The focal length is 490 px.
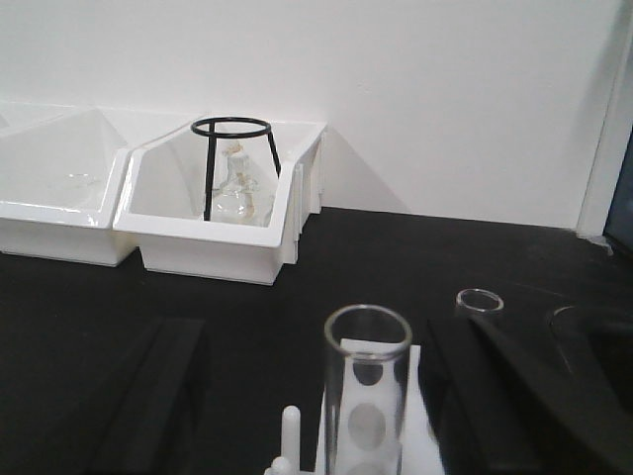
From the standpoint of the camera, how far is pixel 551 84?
0.543 metres

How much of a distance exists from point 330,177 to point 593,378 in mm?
369

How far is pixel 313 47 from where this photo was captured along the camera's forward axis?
1.874 ft

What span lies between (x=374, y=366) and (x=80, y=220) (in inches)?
15.54

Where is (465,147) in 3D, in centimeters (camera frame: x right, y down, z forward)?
(17.8, -8.8, 58.5)

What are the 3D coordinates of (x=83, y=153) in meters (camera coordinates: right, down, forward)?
(-0.286, -0.084, 0.609)

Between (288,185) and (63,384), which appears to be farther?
(288,185)

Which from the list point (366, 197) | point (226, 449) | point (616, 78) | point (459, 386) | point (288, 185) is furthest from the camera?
point (366, 197)

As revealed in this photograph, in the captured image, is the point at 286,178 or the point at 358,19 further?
the point at 358,19

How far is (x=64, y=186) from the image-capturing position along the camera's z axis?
1.902 ft

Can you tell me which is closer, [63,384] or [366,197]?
[63,384]

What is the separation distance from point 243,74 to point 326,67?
0.103 metres

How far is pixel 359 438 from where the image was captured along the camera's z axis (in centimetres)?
16.2

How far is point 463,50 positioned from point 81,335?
471mm

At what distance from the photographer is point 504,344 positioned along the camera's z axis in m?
0.095

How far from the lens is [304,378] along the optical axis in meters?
0.343

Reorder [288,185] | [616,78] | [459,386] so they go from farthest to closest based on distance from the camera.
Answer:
1. [616,78]
2. [288,185]
3. [459,386]

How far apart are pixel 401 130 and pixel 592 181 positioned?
225 mm

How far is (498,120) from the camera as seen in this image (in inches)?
22.29

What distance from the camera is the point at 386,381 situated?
134 mm

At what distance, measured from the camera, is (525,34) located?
52.8 centimetres

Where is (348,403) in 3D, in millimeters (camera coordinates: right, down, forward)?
(10, 55, 149)

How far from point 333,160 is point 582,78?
28.9 centimetres
